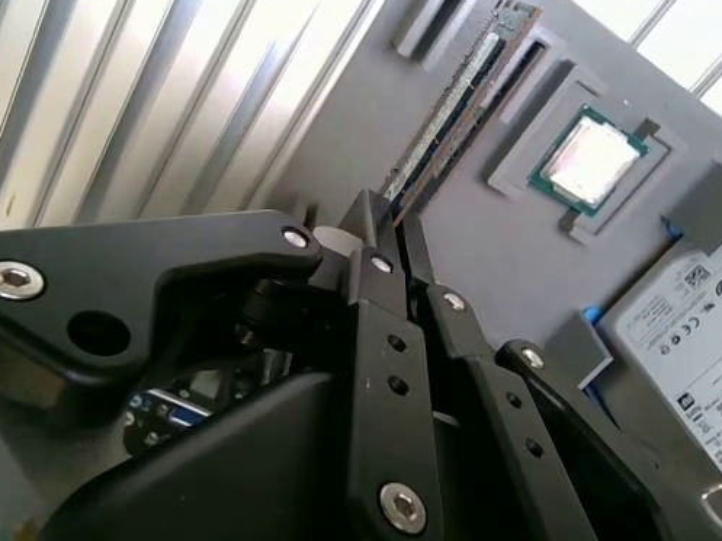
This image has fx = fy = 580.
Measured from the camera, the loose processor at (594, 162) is 238 mm away.
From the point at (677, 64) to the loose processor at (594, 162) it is 54 mm.
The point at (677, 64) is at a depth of 236 mm.
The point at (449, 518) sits 74 mm from the camera.
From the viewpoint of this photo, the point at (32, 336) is 61 mm away.
